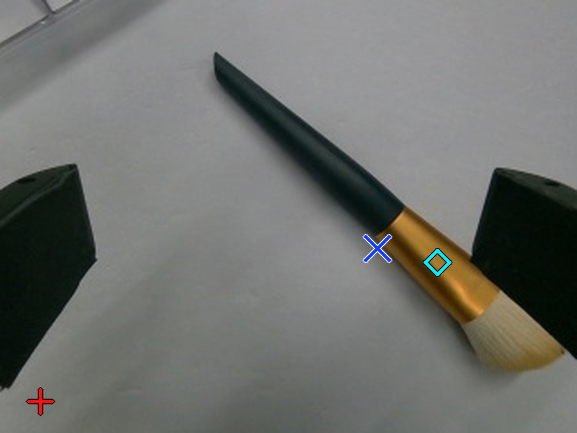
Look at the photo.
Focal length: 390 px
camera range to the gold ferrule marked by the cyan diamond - 152mm
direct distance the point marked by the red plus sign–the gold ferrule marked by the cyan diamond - 152mm
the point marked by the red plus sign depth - 131mm
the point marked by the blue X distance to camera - 164mm
